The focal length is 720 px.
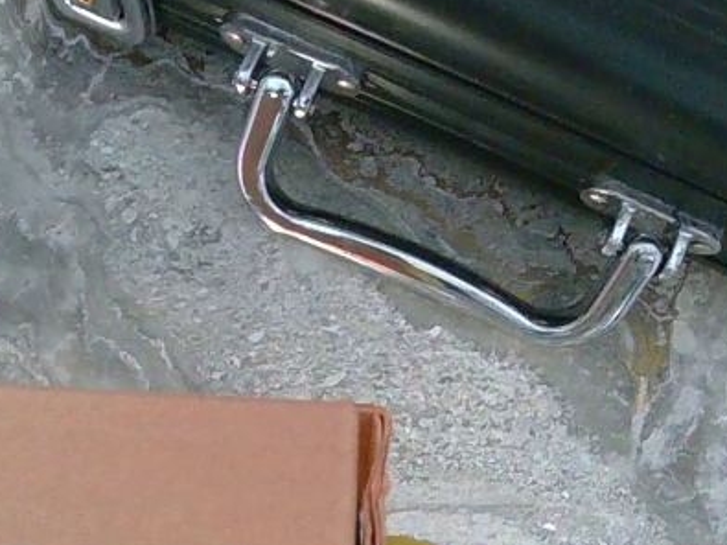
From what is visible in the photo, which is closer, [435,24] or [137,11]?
[435,24]

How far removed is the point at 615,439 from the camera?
7.52 inches

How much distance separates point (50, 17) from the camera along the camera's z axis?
0.196 metres

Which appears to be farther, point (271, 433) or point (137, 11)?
point (137, 11)

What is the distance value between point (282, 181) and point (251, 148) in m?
0.021

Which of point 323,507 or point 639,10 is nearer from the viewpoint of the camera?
point 323,507

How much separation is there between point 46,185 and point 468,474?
0.132 m

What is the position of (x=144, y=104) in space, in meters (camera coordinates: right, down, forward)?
(-0.059, -0.045, 0.194)

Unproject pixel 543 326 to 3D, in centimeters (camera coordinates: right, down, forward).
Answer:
(4.6, 1.4, 18.4)

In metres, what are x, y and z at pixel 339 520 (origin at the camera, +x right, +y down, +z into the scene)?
(-0.002, 0.022, 0.061)

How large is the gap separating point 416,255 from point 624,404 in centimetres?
7.0

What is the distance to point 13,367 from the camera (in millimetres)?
173

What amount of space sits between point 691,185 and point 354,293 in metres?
0.084

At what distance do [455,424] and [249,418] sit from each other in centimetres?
12.4

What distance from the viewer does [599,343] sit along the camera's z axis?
0.197 metres

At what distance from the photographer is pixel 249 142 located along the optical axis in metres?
0.174

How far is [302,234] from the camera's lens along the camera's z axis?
0.183 metres

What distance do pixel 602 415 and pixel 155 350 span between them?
0.119 meters

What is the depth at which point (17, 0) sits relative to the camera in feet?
0.641

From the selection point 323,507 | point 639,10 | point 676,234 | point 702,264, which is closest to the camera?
point 323,507

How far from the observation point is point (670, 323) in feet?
0.660

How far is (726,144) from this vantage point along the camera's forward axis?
0.150m

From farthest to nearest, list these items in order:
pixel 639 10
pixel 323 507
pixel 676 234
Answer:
pixel 676 234
pixel 639 10
pixel 323 507
